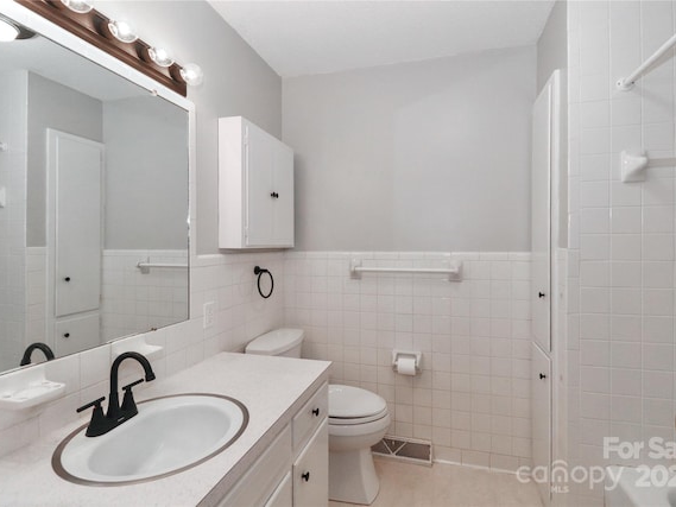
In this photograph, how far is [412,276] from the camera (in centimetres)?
220

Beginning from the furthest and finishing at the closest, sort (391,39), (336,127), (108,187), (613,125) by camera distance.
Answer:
(336,127) > (391,39) > (613,125) > (108,187)

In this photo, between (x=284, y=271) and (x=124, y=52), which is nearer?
(x=124, y=52)

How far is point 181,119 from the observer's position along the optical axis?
1.51 m

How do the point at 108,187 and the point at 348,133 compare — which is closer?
the point at 108,187

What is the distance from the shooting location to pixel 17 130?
927 millimetres

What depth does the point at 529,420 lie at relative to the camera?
2.01m

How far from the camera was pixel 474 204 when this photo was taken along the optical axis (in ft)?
6.87

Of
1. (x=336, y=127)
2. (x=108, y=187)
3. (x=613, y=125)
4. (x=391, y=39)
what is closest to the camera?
(x=108, y=187)

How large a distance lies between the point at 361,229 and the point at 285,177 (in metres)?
0.59

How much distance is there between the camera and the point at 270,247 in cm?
210

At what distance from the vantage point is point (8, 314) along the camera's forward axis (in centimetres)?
92

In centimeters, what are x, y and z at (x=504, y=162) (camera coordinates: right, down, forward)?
(98, -54, 204)

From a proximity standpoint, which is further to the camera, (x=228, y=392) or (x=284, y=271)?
(x=284, y=271)

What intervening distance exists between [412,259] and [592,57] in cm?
128

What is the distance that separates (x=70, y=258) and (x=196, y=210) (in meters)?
0.59

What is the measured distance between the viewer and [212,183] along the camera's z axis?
5.63ft

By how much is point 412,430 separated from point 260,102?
2245 millimetres

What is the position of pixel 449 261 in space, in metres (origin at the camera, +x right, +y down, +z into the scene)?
(0.68, 0.05, 2.12)

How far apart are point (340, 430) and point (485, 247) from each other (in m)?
1.30

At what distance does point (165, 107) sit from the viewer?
1426 mm

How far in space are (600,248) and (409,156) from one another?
1.16 meters

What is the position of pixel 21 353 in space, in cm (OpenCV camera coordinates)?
(-82, 26, 94)
